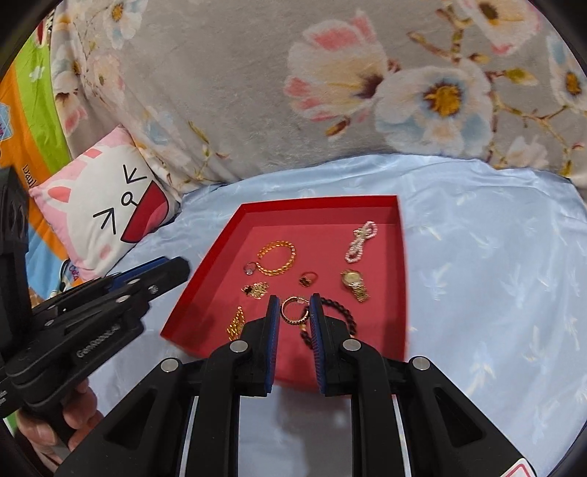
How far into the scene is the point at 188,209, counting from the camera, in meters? The camera is 0.483 meters from the point at 188,209.
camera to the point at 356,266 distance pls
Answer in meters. It's roughly 0.271 meters from the lens.
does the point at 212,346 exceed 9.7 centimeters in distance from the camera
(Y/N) Y
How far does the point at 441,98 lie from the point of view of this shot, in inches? 9.6 inches, roughly.
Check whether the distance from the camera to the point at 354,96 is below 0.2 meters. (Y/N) N
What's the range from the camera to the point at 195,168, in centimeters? The depth is 51.4 centimeters.
